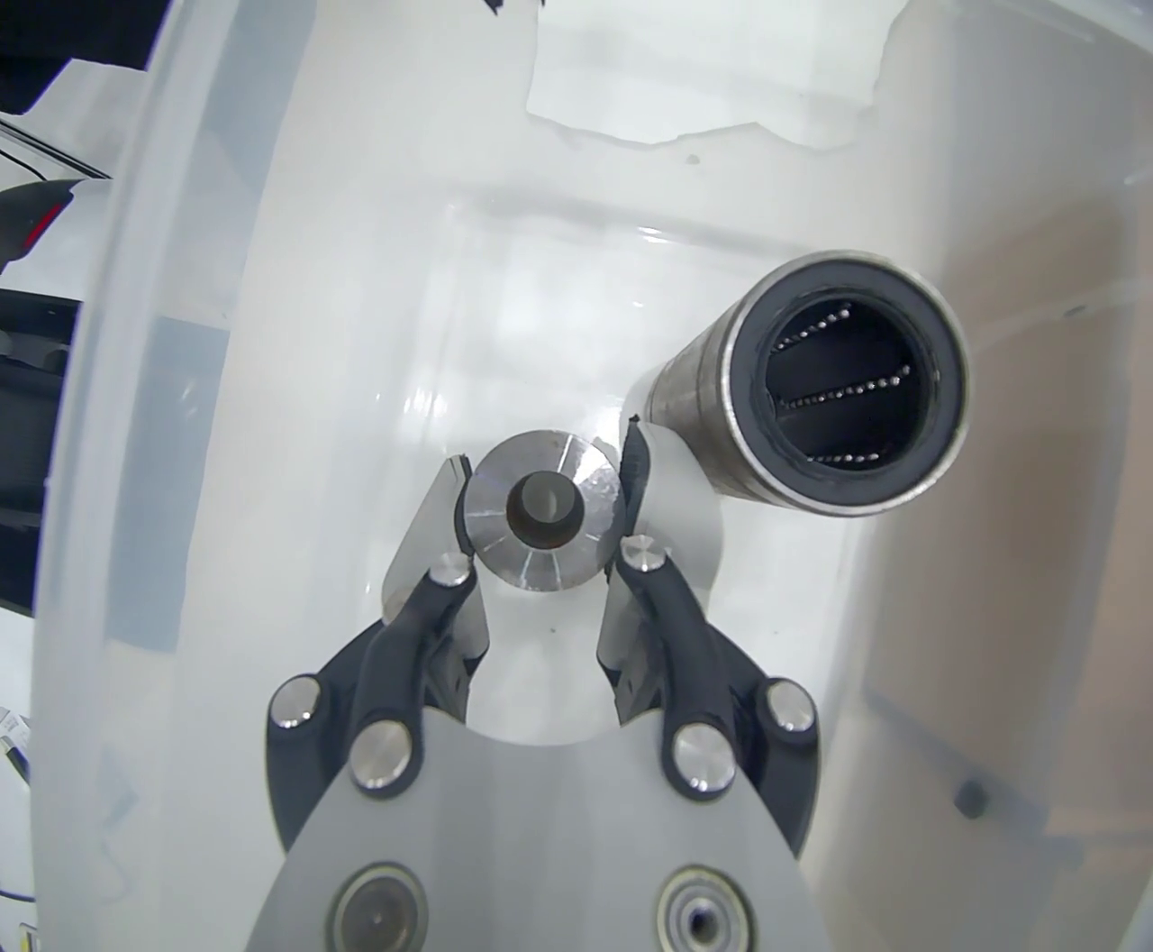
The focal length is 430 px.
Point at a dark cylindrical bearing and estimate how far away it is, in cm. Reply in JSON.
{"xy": [826, 395], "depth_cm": 10.5}
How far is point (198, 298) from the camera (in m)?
0.148
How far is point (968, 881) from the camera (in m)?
0.088
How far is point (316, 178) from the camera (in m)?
0.148
